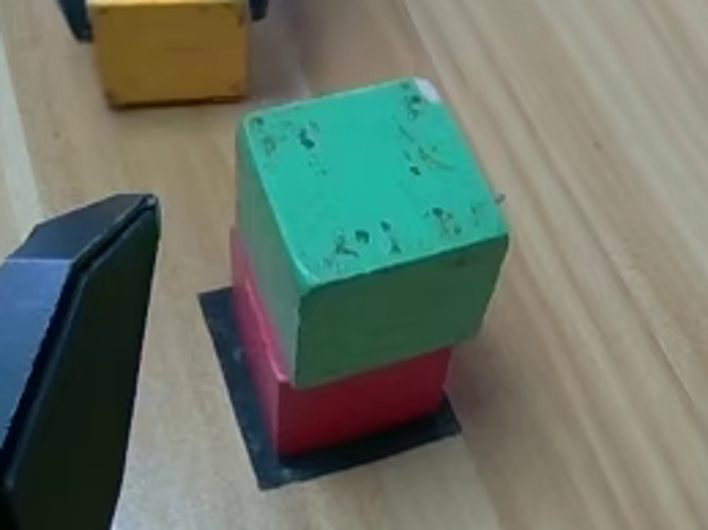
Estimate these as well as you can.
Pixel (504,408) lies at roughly 26 centimetres from the camera.
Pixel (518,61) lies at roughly 33 centimetres from the camera.
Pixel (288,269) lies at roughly 20 centimetres from the camera.
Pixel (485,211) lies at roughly 20 centimetres from the camera.
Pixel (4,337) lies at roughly 9 centimetres from the camera.
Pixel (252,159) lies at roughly 20 centimetres from the camera.
